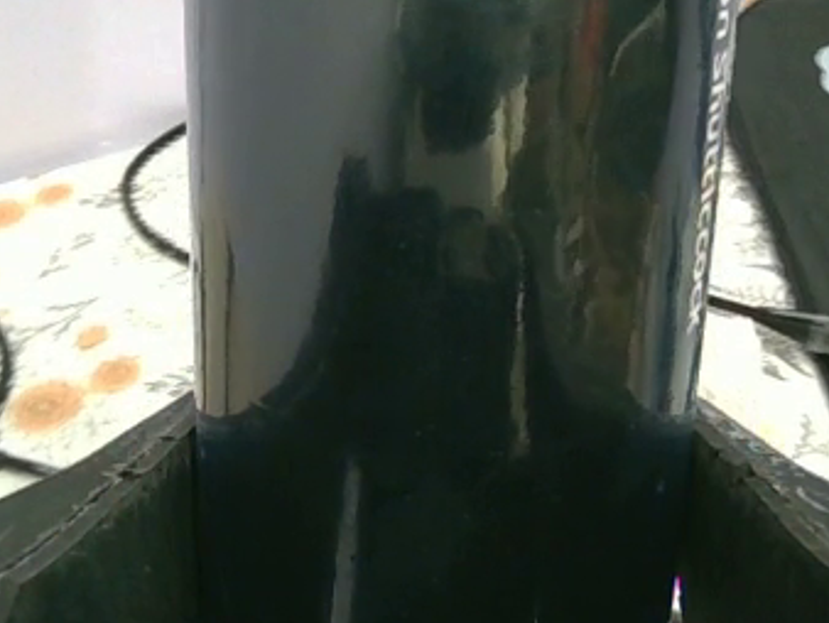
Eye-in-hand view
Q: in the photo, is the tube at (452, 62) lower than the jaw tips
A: no
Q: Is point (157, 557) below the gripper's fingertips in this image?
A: yes
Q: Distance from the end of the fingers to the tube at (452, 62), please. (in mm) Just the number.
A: 74
